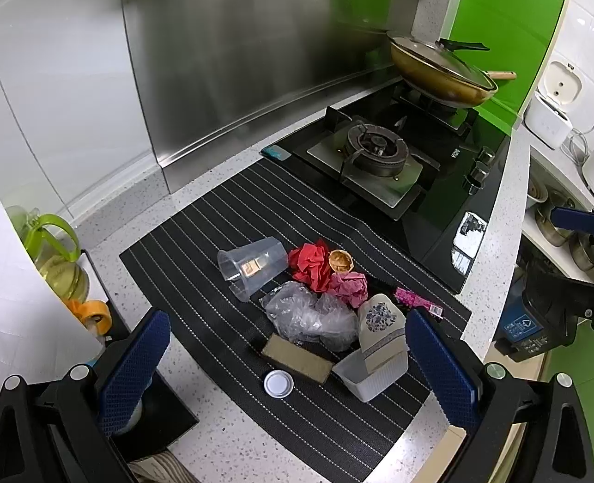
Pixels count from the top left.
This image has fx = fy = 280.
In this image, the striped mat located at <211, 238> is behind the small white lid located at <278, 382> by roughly 0.098 m.
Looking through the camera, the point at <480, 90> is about 0.495 m away.
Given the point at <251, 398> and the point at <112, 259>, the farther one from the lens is the point at <112, 259>.
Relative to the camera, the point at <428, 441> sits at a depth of 0.254 m.
